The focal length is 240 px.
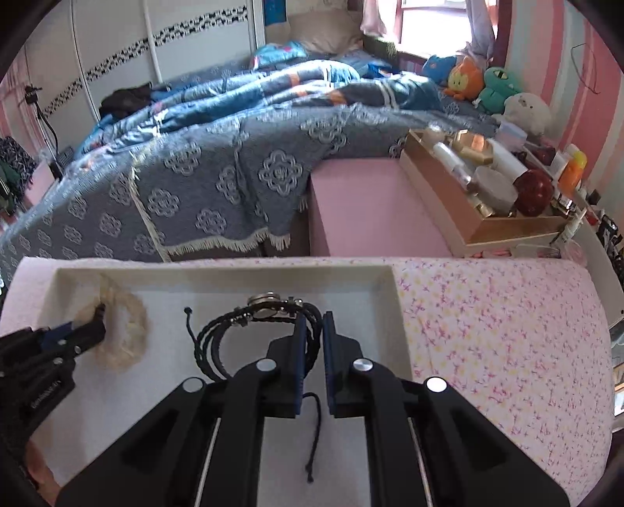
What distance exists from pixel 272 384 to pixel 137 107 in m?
2.067

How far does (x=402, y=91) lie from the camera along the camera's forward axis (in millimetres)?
526

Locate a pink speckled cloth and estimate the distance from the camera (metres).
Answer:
(487,323), 0.150 metres

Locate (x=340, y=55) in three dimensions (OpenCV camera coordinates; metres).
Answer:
(0.217, -1.546, 1.367)

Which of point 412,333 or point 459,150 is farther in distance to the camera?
point 459,150

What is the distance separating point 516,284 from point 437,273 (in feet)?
0.310

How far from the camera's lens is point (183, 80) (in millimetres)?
1416

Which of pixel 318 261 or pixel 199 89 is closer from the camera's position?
pixel 318 261

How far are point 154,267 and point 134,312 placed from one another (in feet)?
0.146

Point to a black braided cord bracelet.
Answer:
(218, 336)

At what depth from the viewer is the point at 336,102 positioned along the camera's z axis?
0.532m

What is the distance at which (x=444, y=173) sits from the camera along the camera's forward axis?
0.290 m

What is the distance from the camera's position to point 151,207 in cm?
44.0

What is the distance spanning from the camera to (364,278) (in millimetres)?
154

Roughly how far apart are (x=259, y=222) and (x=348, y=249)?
0.272 meters

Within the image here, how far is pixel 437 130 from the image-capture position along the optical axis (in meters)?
0.324

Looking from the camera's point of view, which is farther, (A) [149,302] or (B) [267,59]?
(B) [267,59]

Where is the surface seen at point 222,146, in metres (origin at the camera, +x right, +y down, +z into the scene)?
(-0.167, -0.205, 0.392)

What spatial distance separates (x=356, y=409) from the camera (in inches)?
2.51
